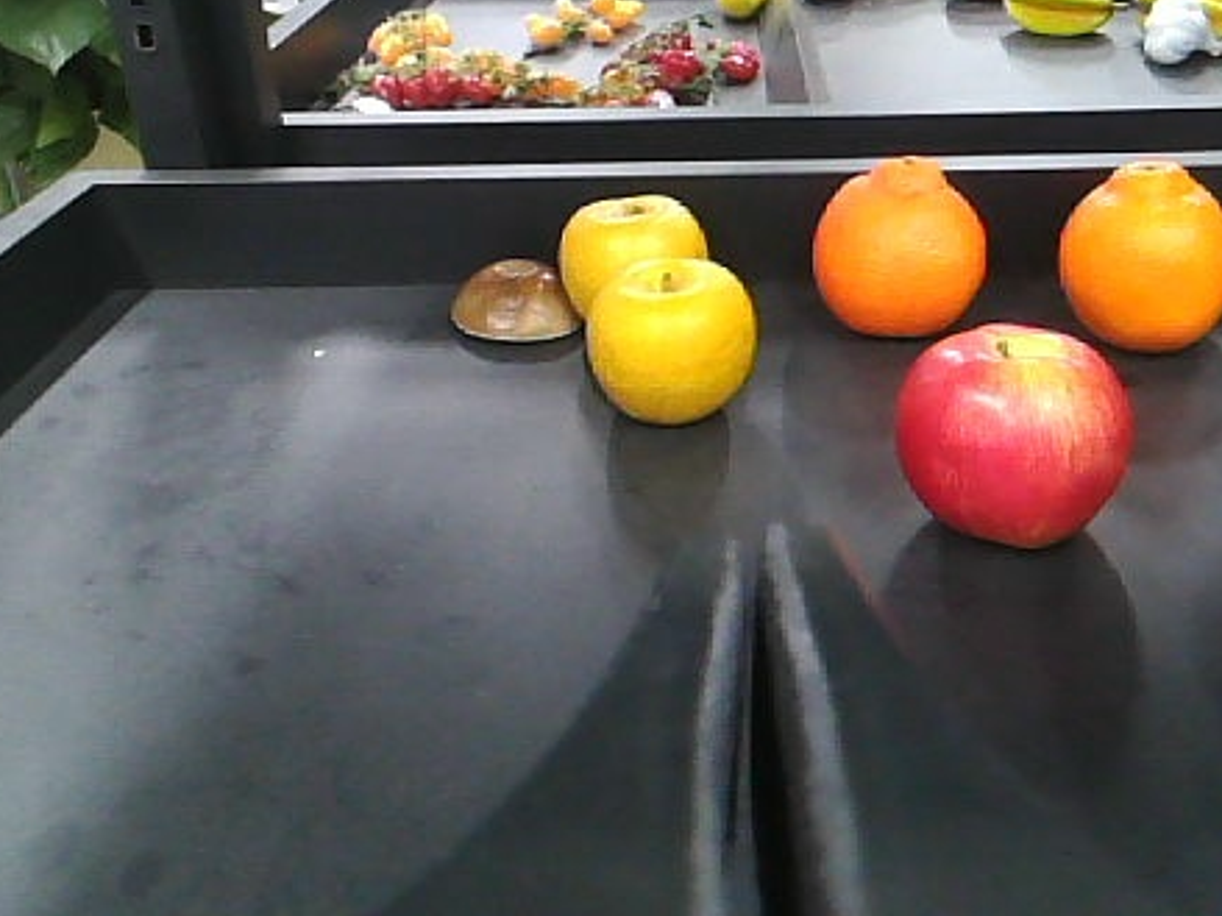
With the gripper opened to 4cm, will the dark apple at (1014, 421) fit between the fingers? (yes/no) no
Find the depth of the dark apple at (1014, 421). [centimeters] 54cm
